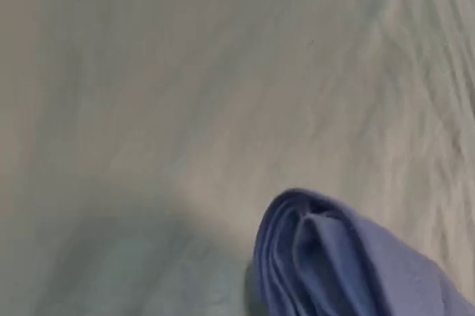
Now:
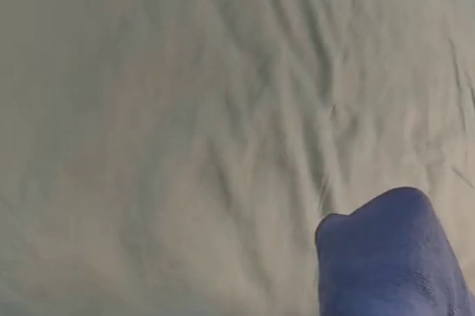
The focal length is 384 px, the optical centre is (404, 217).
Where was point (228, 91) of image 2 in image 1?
[426, 155]
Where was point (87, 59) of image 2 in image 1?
[338, 111]
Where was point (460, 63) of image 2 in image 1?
out of view
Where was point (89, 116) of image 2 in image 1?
[346, 169]
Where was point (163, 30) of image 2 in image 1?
[384, 90]
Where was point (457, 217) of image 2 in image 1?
out of view
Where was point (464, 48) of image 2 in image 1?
out of view
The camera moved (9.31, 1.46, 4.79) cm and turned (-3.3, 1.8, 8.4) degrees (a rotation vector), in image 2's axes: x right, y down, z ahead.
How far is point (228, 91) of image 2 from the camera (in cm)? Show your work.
Match in image 1: (426, 155)
Lens distortion: too large to triangulate
Depth by eye: about 18.4 cm
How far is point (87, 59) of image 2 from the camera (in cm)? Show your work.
Match in image 1: (338, 111)
Lens distortion: too large to triangulate
Depth by eye: about 11.9 cm
